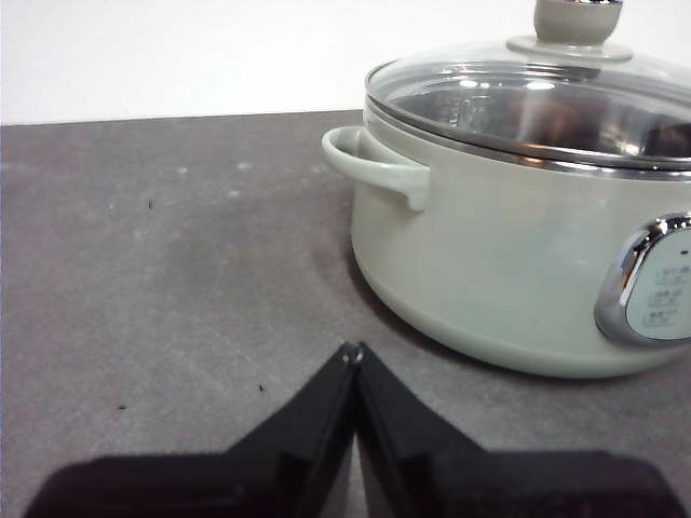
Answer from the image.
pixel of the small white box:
Can't see any small white box.
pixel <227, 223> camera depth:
429 millimetres.
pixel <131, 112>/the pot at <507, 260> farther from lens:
Pixel <131, 112>.
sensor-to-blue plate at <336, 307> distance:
Can't see any blue plate.
